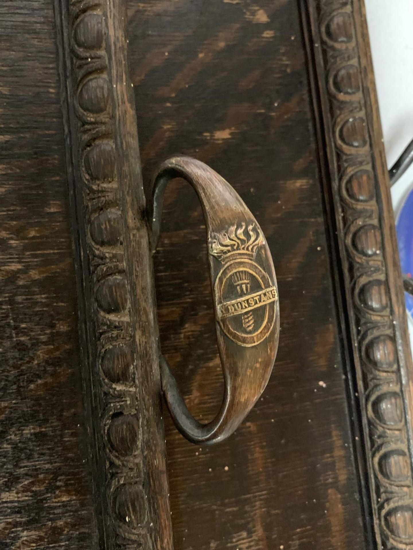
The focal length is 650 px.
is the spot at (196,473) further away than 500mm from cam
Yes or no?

No.

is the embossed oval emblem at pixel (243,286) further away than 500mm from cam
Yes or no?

No.

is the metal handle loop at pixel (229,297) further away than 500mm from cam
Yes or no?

No.

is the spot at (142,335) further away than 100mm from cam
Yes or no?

Yes.

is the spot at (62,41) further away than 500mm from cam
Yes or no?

No.

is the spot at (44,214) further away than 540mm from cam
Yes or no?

No.

